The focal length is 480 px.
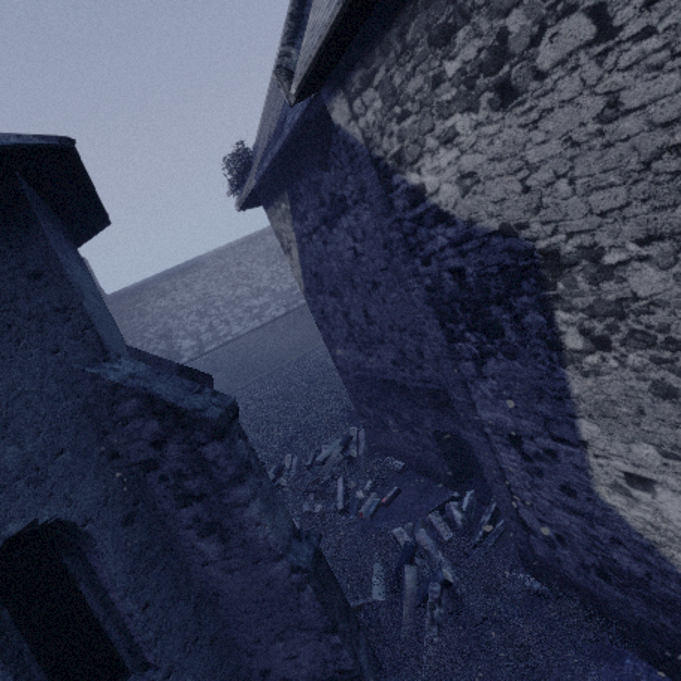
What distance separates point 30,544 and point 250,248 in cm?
3310

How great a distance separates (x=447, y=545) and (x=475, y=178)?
5.78 meters

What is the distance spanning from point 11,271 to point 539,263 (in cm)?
483

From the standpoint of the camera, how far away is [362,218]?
7.46 m

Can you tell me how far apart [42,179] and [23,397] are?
271 centimetres

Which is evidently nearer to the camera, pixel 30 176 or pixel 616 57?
pixel 616 57

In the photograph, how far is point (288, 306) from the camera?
31.3 meters

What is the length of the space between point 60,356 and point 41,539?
5.68 ft

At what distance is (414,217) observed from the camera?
5.11 meters

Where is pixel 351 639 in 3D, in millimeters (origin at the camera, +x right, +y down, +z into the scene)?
(104, 3392, 5498)

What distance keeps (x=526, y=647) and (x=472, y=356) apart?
10.8ft

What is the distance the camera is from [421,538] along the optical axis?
7726mm

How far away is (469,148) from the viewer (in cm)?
401

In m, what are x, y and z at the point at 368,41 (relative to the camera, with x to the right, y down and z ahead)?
(0.24, -2.78, 4.44)

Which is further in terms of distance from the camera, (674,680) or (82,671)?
(674,680)

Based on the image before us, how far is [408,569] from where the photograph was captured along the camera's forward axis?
275 inches

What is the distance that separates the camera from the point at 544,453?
200 inches

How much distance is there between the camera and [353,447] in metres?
12.5

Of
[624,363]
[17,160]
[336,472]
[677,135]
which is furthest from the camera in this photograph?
[336,472]

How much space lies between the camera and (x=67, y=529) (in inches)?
168

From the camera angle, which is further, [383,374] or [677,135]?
[383,374]

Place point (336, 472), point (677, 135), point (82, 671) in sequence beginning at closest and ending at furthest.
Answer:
point (677, 135) < point (82, 671) < point (336, 472)

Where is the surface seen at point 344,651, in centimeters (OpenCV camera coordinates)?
(2, 340, 530)
